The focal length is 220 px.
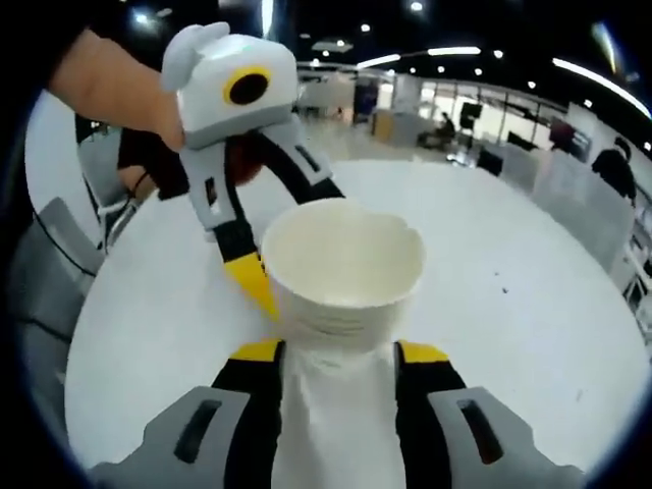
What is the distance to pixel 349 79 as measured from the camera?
185.06 inches

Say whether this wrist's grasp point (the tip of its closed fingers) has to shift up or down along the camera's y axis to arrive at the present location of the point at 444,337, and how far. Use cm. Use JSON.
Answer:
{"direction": "down", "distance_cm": 2.9}

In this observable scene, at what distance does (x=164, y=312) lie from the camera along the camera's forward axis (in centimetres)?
16.6

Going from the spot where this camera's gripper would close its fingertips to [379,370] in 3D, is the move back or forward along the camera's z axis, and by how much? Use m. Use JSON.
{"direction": "forward", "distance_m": 0.022}

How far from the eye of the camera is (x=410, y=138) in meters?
4.663

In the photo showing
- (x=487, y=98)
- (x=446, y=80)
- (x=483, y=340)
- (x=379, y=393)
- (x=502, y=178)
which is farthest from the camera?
(x=446, y=80)

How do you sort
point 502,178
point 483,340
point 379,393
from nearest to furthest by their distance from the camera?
1. point 379,393
2. point 483,340
3. point 502,178

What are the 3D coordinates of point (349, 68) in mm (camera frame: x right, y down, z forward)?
(361, -5043, 4521)

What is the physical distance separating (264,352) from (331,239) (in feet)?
0.231

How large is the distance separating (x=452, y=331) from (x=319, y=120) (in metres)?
6.169

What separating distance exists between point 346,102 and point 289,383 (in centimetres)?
647.9

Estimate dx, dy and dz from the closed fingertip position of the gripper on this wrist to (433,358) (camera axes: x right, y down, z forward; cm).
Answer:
(3.5, -0.2, -4.1)

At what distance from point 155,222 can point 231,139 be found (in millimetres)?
314

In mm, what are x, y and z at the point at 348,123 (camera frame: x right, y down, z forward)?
(337, -3538, 5427)

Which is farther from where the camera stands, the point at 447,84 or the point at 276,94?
the point at 447,84

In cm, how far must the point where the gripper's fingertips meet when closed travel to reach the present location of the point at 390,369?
5.7

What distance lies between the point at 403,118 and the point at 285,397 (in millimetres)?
5554

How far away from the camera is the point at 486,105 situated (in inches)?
139.75

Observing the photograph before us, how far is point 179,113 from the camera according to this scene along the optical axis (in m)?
0.082

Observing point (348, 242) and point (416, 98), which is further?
point (416, 98)

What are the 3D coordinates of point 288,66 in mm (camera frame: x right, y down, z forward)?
(-28, -105, 90)

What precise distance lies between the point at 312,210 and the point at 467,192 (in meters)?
0.527

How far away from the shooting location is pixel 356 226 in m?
0.120

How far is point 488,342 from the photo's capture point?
0.164 meters

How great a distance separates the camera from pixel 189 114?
0.272ft

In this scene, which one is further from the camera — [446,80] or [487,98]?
[446,80]

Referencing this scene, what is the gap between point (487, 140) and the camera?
13.074 ft
